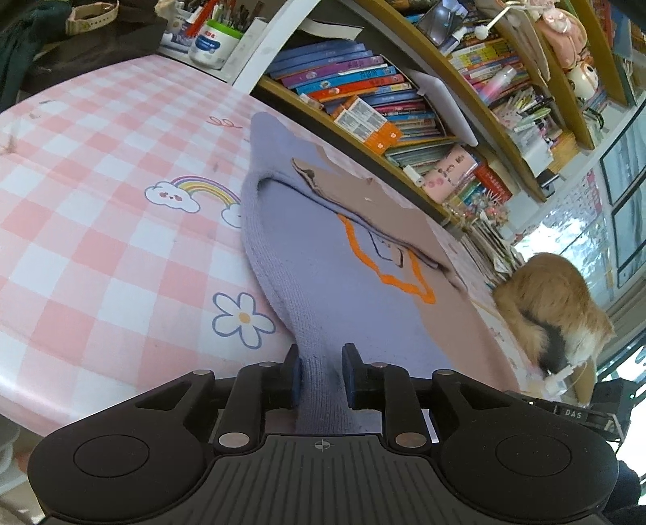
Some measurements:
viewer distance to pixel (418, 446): 5.7cm
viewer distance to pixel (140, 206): 16.4cm
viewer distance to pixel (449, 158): 69.6cm
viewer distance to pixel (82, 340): 9.6cm
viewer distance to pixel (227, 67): 50.3cm
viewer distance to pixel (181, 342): 13.1cm
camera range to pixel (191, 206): 19.7cm
